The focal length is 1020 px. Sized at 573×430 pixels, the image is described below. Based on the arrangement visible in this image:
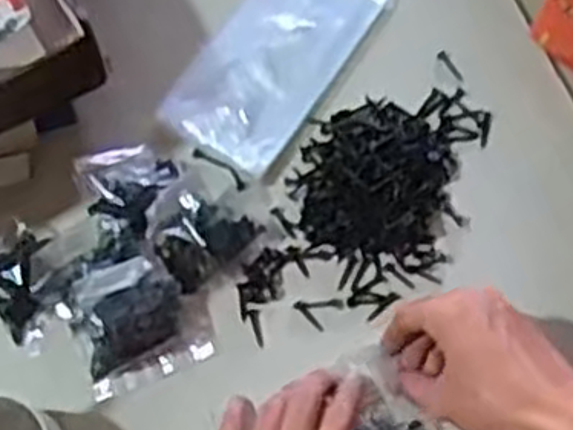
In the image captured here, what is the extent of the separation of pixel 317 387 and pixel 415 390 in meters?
0.057

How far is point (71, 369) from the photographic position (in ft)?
2.019

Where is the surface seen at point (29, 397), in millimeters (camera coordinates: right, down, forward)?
(-154, 109, 611)

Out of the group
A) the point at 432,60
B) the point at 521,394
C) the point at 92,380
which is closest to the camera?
the point at 521,394

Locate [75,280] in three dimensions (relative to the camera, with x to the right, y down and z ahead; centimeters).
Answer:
(-12.6, 4.0, 61.1)

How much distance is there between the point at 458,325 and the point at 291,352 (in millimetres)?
128

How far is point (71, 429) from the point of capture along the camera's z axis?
0.607 metres

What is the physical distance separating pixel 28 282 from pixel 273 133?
0.580 ft

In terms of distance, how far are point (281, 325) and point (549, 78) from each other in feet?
0.796

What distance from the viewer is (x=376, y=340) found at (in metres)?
0.622

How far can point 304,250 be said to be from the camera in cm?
63.7

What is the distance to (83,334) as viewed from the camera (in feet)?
2.039

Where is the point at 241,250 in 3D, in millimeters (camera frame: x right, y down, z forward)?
(-28, 22, 632)

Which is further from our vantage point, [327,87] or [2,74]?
[327,87]

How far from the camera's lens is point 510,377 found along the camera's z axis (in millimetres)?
507

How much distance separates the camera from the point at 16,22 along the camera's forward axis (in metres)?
0.560

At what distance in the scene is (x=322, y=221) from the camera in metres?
0.634

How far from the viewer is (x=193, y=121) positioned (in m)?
0.645

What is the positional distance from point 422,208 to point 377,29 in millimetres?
132

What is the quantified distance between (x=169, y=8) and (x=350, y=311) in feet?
0.783

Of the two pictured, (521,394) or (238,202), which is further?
(238,202)

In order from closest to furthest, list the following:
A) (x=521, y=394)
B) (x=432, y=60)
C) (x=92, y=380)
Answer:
(x=521, y=394)
(x=92, y=380)
(x=432, y=60)

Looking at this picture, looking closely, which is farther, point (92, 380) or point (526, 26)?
point (526, 26)
